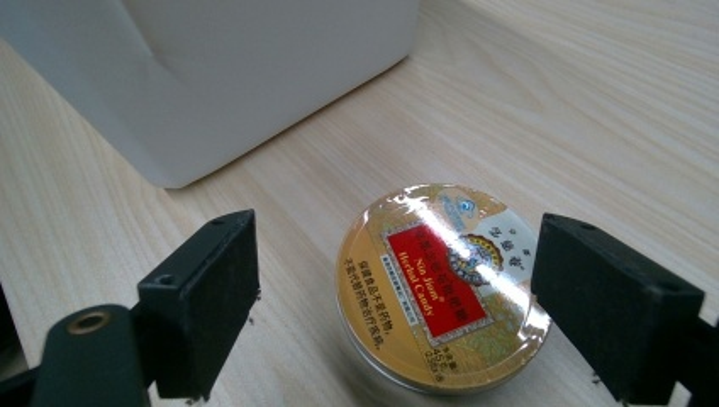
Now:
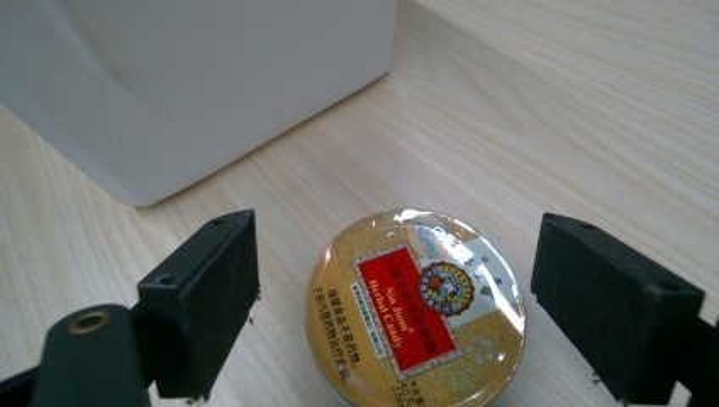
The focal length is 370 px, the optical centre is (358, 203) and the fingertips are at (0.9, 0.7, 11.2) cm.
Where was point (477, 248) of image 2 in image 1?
[504, 221]
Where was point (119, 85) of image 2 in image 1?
[162, 67]
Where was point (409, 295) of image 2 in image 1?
[439, 265]
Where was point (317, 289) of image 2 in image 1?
[348, 261]
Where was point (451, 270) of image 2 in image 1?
[480, 242]
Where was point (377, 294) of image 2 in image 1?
[407, 265]
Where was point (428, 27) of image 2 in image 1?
[446, 11]
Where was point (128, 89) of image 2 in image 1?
[170, 71]
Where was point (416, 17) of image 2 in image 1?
[434, 1]
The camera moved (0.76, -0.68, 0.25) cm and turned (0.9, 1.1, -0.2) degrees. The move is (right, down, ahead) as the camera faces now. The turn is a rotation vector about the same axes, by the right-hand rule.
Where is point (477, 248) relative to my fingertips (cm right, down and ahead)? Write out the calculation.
In image 1: (504, 221)
Lens distortion: small
Corrected for the turn = (504, 221) rotated by (-0.9, -1.1, 0.2) degrees = (496, 227)
Shift in y = 227 - 248 = -21 px
Pixels from centre = 227 - 203 = 24 px
Depth = (focal length * move down - pixels from centre * move ahead) / shift = (370 * (-0.68) - 24 * 0.25) / (-21) = (-251.6 - 6) / (-21) = -257.6 / (-21) = 12.3 cm
Right of the camera = (x - centre x) * depth / focal length = (477 - 358) * 12.3 / 370 = 4.0 cm
Down from the camera = (y - centre y) * depth / focal length = (248 - 203) * 12.3 / 370 = 1.5 cm
Offset = (right, down, depth) - fingertips = (4.0, 1.5, 12.3) - (0.9, 0.7, 11.2) = (3.1, 0.8, 1.1) cm
If I closed now, would that point be between the fingertips? maybe
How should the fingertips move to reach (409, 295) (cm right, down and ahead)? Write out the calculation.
In image 1: (439, 265)
Lens distortion: small
Corrected for the turn = (439, 265) rotated by (-0.9, -1.1, 0.2) degrees = (432, 271)
Shift in y = 271 - 295 = -24 px
Pixels from centre = 271 - 203 = 68 px
Depth = (focal length * move down - pixels from centre * move ahead) / shift = (370 * (-0.68) - 68 * 0.25) / (-24) = (-251.6 - 17) / (-24) = -268.6 / (-24) = 11.2 cm
Right of the camera = (x - centre x) * depth / focal length = (409 - 358) * 11.2 / 370 = 1.5 cm
Down from the camera = (y - centre y) * depth / focal length = (295 - 203) * 11.2 / 370 = 2.8 cm
Offset = (right, down, depth) - fingertips = (1.5, 2.8, 11.2) - (0.9, 0.7, 11.2) = (0.6, 2.1, 0.0) cm
If I closed now, would that point be between the fingertips? no
